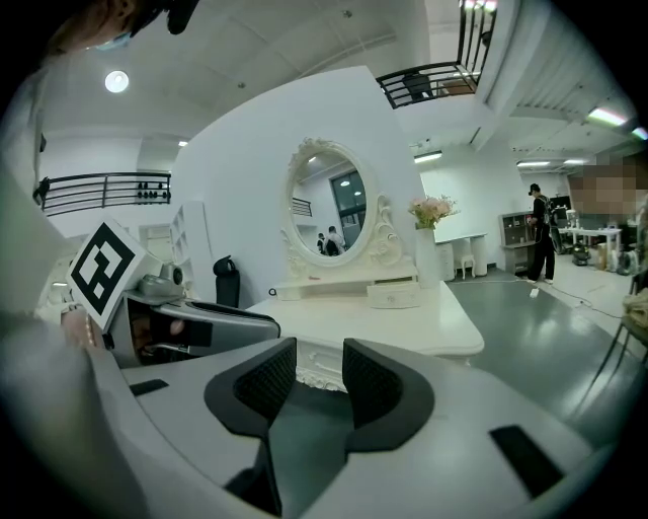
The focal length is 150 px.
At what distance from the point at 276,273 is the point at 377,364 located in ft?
3.39

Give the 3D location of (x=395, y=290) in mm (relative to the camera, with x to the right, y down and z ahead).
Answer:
(241, 87, 461)

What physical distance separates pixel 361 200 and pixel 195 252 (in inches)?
68.09

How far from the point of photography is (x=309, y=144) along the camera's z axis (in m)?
0.69

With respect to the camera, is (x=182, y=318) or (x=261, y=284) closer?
(x=182, y=318)

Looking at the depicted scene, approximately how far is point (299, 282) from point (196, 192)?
1.97 m

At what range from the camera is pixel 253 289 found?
48.19 inches

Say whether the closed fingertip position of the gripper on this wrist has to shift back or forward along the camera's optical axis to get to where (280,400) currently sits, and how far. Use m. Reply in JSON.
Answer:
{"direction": "back", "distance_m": 0.026}

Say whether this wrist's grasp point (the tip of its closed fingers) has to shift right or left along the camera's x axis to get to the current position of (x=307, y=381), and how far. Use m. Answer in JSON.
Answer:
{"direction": "left", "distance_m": 0.042}

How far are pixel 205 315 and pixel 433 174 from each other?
11.848 ft

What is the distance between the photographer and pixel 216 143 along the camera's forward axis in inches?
48.92

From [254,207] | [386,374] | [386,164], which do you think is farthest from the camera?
[254,207]

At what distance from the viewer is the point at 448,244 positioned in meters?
2.46

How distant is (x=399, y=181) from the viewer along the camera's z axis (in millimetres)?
596

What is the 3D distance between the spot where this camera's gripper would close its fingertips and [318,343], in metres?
0.35

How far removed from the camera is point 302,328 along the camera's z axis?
501mm

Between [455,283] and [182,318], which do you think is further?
[455,283]

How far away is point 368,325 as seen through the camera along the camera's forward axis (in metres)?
0.42

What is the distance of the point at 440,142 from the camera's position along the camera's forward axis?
1871 mm

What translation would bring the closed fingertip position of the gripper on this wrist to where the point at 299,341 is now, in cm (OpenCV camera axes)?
(-6.2, 19.9, 35.8)

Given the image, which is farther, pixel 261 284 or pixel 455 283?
pixel 455 283

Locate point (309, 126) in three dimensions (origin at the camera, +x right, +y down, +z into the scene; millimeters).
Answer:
(-66, -814, 729)

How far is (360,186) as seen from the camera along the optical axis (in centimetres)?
67.9

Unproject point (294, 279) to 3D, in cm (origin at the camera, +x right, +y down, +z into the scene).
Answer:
(-16.2, 9.7, 92.9)

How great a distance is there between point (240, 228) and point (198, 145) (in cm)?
171.1

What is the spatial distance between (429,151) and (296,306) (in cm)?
333.8

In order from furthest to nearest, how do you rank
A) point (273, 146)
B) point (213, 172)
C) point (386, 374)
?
point (213, 172), point (273, 146), point (386, 374)
